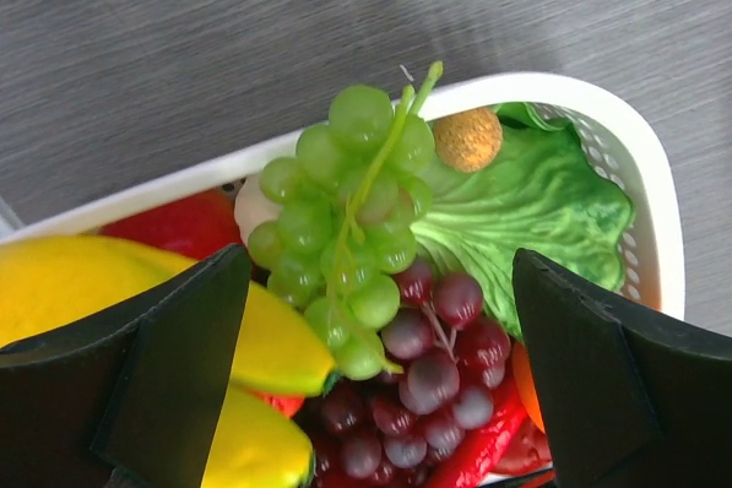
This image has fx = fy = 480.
gripper has to go left to reach the green lettuce leaf at (537, 199)? True or false?
Answer:
False.
how far r the fingers from the white basket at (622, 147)
[centimeters]
Answer:
11.2 cm.
What's the z-distance of the green lettuce leaf at (537, 199) from the camera, in centimeters?
Answer:
20.4 cm.
